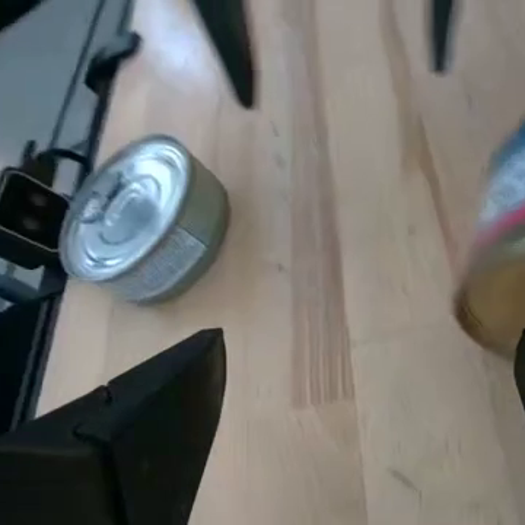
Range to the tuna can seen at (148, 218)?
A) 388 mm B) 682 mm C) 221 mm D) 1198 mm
C)
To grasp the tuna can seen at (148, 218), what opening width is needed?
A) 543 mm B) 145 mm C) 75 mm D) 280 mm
C)
